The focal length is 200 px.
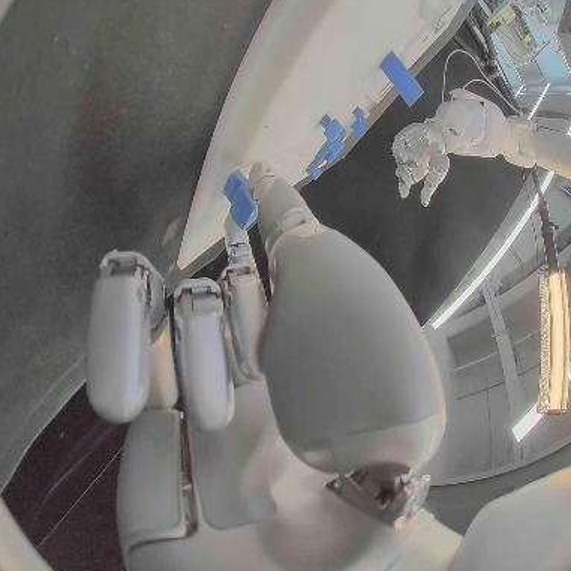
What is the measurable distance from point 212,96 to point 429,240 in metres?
1.293

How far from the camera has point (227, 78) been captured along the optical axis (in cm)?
5.8

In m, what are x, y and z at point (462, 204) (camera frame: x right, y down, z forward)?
(1.062, -0.358, 0.886)

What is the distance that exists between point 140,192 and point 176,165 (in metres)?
0.019

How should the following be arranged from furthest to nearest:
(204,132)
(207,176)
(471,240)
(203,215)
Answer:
(471,240) > (203,215) > (207,176) > (204,132)

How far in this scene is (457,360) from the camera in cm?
206.7

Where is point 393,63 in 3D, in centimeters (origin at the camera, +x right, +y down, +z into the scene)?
(8.2, -13.2, 10.1)

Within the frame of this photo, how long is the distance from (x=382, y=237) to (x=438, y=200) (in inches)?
15.32

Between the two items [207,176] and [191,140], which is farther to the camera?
[207,176]

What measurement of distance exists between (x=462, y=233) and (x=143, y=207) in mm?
1460

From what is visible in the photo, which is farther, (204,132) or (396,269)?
(396,269)

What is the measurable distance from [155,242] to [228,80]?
0.289 ft

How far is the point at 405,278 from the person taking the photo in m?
1.100

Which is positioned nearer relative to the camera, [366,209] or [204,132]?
[204,132]

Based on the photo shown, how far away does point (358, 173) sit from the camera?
944mm

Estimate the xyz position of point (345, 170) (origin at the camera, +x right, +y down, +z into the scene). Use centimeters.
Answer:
(31.1, -47.5, 94.5)

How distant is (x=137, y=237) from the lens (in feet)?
0.294

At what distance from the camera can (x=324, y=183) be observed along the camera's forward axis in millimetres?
991

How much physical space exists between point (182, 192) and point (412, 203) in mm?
1187

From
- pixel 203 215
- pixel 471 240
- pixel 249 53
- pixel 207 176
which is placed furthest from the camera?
pixel 471 240

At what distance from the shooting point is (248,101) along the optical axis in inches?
2.64

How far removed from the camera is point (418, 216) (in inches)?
38.02

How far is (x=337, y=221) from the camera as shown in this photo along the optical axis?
3.455 feet
